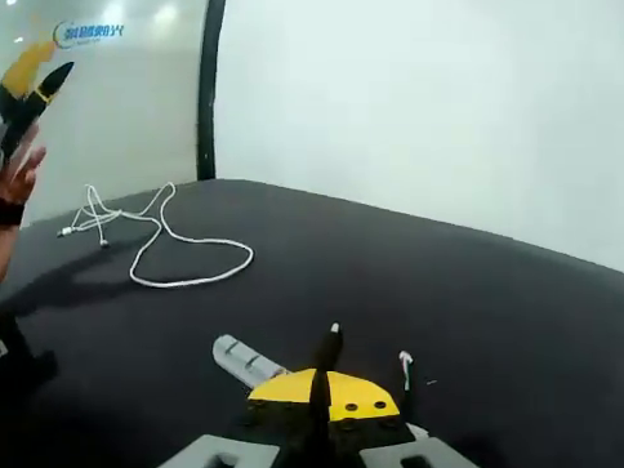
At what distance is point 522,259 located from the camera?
287mm

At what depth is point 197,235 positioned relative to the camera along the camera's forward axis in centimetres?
34.9

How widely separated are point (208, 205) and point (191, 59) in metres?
0.63

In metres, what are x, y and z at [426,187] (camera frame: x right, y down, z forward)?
(0.206, -0.086, 0.461)

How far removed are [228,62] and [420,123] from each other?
654mm

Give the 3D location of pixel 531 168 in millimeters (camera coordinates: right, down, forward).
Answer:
(348, -111, 322)

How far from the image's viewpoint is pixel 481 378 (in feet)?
0.40

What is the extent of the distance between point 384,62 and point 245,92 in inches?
17.16

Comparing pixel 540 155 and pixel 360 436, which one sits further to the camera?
pixel 540 155

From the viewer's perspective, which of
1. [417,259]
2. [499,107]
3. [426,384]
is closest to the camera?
[426,384]

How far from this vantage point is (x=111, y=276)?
0.23 meters

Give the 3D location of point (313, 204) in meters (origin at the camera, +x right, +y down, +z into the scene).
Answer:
(0.004, -0.058, 0.526)

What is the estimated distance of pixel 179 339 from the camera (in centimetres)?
15.7

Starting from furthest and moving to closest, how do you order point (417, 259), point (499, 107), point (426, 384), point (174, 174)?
point (174, 174) > point (499, 107) > point (417, 259) > point (426, 384)

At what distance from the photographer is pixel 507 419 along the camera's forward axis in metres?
0.09

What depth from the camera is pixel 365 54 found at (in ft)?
1.50

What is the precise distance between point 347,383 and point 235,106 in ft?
2.73

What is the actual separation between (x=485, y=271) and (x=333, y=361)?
21.8 cm

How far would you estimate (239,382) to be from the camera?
0.13 metres

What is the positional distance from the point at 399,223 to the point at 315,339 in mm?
298

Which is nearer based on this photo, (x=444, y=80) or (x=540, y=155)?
(x=540, y=155)

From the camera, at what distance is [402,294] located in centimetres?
21.8

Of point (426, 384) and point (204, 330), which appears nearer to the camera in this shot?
point (426, 384)
